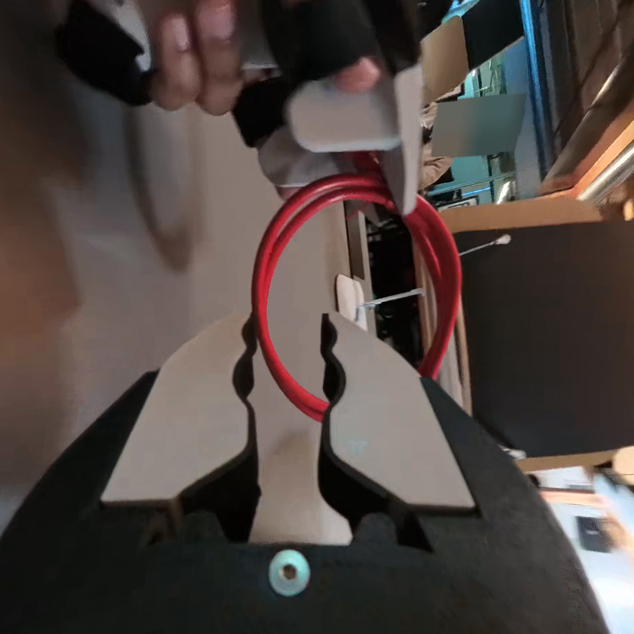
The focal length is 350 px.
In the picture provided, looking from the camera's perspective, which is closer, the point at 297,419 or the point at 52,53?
the point at 52,53

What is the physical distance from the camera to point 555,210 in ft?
1.55

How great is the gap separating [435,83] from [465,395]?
195.2cm

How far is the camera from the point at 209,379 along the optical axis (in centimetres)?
9.0

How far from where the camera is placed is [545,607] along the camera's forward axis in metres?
0.05

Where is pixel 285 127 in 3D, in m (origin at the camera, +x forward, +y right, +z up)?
(0.177, -0.017, 0.094)

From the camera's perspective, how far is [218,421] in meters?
0.08

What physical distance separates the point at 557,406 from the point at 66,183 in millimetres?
532

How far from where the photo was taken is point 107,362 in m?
0.15

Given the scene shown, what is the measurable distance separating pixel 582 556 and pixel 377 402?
6935 mm

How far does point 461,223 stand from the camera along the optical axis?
0.46 metres

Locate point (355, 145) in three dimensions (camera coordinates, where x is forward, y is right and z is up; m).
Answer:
(0.148, 0.015, 0.070)

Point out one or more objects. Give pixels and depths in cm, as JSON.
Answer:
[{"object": "dark panel", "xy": [583, 337], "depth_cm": 46.1}]

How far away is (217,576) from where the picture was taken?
0.154 ft

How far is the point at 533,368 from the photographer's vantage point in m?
0.45

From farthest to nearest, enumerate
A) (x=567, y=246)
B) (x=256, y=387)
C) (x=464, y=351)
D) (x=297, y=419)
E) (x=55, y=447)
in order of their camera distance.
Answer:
(x=567, y=246) → (x=464, y=351) → (x=297, y=419) → (x=256, y=387) → (x=55, y=447)

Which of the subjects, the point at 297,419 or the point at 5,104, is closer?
the point at 5,104

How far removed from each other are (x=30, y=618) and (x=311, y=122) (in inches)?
6.19
